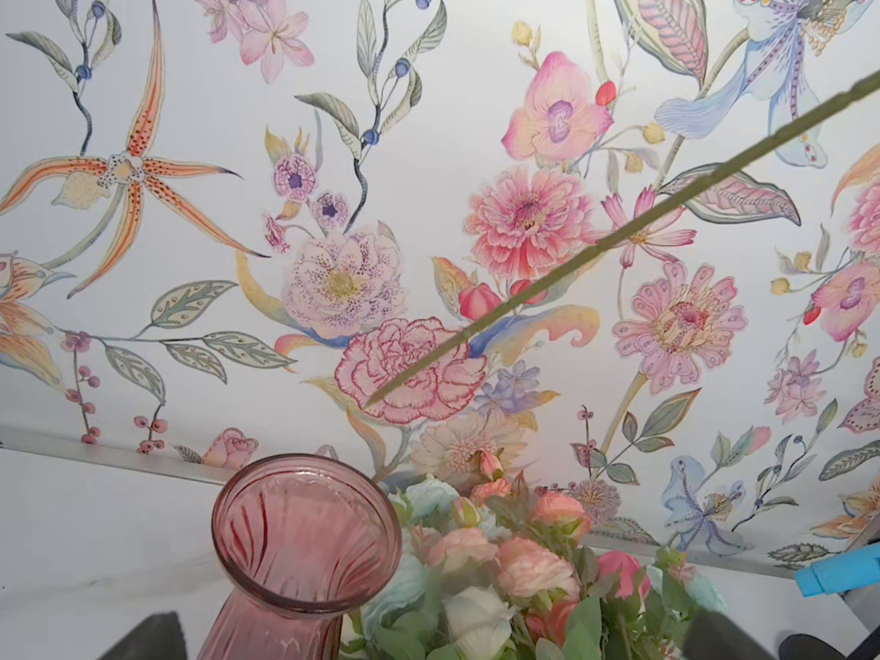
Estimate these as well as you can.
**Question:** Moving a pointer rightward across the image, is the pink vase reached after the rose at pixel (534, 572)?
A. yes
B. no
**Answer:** B

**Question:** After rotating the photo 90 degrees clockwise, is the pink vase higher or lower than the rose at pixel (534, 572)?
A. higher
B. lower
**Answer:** A

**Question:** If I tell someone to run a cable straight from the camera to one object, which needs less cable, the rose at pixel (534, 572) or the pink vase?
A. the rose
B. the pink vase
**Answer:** B

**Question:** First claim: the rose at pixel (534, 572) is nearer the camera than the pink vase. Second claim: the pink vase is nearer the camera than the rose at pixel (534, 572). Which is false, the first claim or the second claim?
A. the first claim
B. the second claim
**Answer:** A

